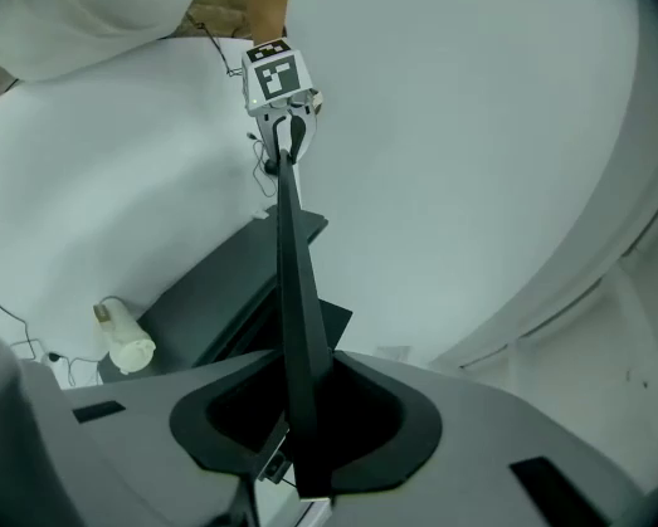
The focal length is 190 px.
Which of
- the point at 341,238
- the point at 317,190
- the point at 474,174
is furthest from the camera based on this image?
the point at 341,238

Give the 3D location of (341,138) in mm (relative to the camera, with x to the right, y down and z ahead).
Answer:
(97, -845, 1152)

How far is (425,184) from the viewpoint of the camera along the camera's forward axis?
1.161 metres

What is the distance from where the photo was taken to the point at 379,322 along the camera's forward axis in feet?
8.481

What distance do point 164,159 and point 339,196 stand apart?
1.302m

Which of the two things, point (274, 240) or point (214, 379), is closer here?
point (214, 379)

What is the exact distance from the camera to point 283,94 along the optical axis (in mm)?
235

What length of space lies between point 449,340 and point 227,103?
120.65 inches

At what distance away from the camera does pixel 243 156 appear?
0.524m

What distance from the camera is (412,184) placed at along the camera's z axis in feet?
3.935

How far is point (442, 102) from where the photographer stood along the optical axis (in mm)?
783

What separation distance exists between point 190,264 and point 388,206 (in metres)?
1.322

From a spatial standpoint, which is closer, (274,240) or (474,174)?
(274,240)

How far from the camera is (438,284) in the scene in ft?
5.654

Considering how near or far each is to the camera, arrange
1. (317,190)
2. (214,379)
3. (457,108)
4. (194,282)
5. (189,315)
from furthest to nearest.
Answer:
(317,190) > (457,108) > (194,282) > (189,315) > (214,379)

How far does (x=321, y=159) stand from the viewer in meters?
1.310

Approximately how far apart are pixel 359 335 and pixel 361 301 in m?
1.033

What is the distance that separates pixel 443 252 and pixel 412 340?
5.452 feet

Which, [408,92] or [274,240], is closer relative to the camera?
[274,240]

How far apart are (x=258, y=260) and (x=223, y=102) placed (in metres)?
0.464

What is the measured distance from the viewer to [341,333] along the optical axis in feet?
1.654

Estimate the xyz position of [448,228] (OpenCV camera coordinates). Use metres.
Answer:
(0.903, -0.257, 1.310)

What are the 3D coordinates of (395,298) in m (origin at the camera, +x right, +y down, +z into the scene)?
(0.757, 0.401, 2.106)
